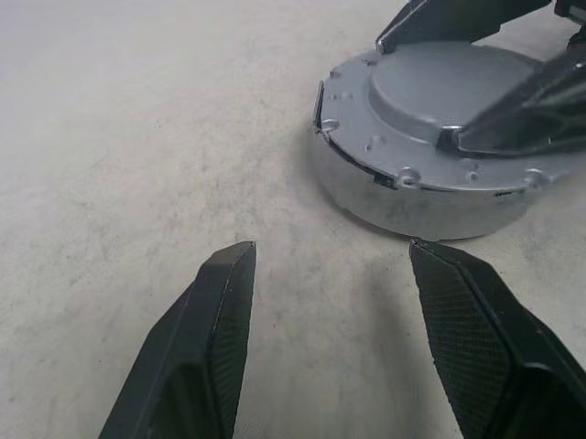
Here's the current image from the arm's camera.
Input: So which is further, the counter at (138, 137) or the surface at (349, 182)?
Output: the counter at (138, 137)
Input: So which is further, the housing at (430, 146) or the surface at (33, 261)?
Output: the surface at (33, 261)
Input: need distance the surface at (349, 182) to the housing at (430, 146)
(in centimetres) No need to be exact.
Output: ~3 centimetres
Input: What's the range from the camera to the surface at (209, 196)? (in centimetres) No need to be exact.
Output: ~15 centimetres
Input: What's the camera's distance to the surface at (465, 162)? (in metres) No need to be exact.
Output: ~0.11 metres
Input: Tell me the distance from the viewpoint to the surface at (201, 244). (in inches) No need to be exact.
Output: ~5 inches
